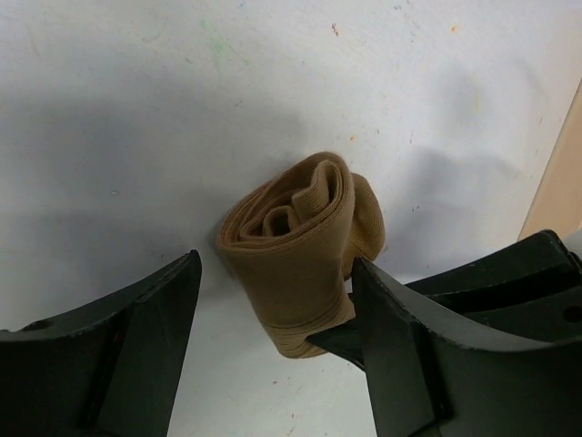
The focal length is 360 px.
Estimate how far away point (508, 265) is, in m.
0.17
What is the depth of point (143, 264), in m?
0.14
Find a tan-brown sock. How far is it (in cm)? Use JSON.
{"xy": [292, 238], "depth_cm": 13.5}
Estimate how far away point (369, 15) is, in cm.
17.9
